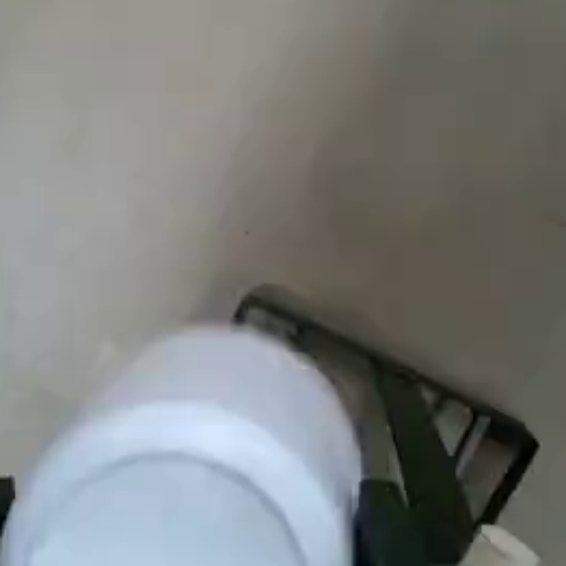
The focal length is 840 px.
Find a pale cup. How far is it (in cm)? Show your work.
Location: (184, 543)
Opposite edges: (3, 536), (353, 536)
Apparent span = 353 - 3 = 350 px
True span ~ 5.6 cm
Distance from the camera = focal length * true span / apparent span = 840 * 5.6 / 350 = 13.4 cm
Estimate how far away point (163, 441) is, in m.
0.13
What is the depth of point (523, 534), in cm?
35.0
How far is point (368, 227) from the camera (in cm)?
33.8
